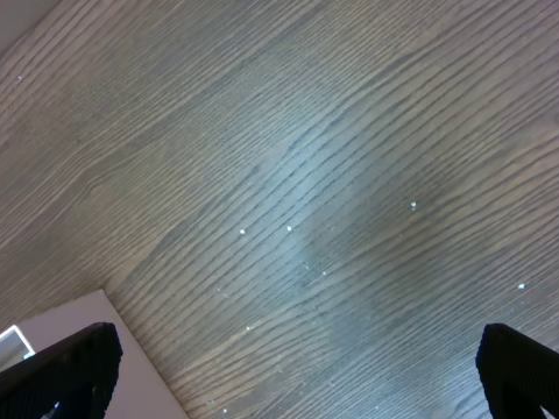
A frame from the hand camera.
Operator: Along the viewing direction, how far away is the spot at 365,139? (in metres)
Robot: around 0.338 m
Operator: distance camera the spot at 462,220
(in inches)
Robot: around 12.9 in
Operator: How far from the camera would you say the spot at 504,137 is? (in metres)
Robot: around 0.318 m
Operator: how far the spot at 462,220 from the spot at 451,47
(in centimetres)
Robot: around 15.2 cm
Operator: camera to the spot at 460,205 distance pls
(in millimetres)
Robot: around 327 mm
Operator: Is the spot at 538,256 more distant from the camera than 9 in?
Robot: yes
